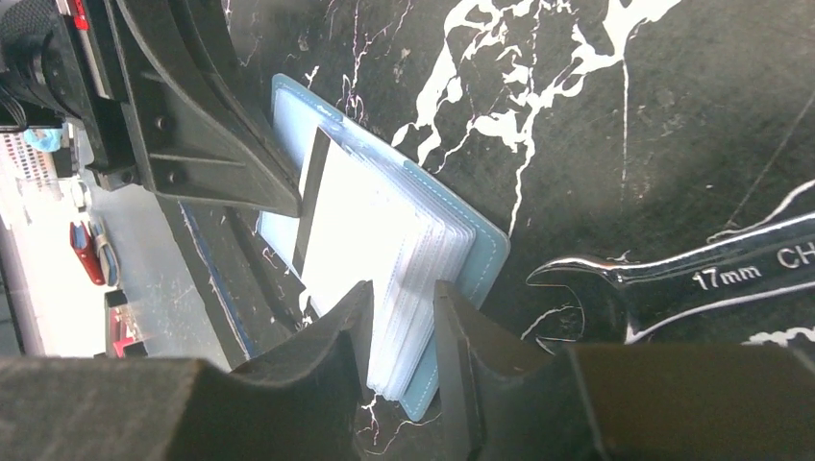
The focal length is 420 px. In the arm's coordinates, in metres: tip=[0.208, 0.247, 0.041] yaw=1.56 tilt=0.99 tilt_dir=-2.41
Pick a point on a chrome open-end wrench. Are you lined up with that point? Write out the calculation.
Chrome open-end wrench: at (753, 266)
Spot straight below the gripper: (407, 277)
Gap right in the picture ≈ 0.098 m
Gap up in the picture ≈ 0.021 m
Picture right, in the arm's axes = (cos(yaw), sin(yaw)) = (cos(1.56), sin(1.56)) = (0.011, 1.000)
Picture up, in the arm's axes = (-sin(yaw), cos(yaw)) = (-1.000, 0.011)
Move = gap right × picture right + gap up × picture up = 0.098 × (0.011, 1.000) + 0.021 × (-1.000, 0.011) = (-0.020, 0.098) m
Goal = tip + move = (0.208, 0.247) + (-0.020, 0.098) = (0.188, 0.345) m
Distance to move = √((-0.020)² + 0.098²) = 0.100 m
Lined up (within 0.02 m)? 0.100 ≥ 0.02, so no
